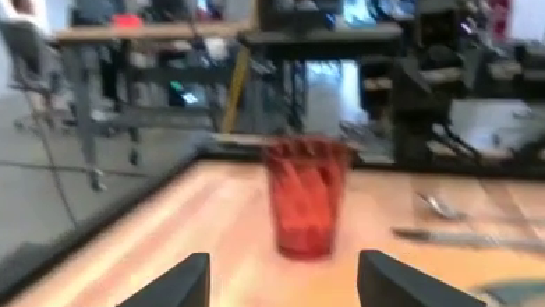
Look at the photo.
### I need the actual distance from point <407, 244> to point <459, 43>, not the on-screen one. Measure in centimeters. Leave out the unit.
24.2

### Determine whether point <213, 184> or point <57, 119> is closer to the camera.
point <213, 184>

### Is point <407, 244> less than 26 cm out from the lens? True or false?
False.

### Point <109, 172> — depth? Measure in centimeters. Leave out the unit.
336.6

### Ranking point <365, 63> and point <317, 31> by distance from the camera, which comes out farther?
point <317, 31>

### how far away is point <459, 43> from the camera in this shot
Measure in centimeters. Leave out the unit.
55.0

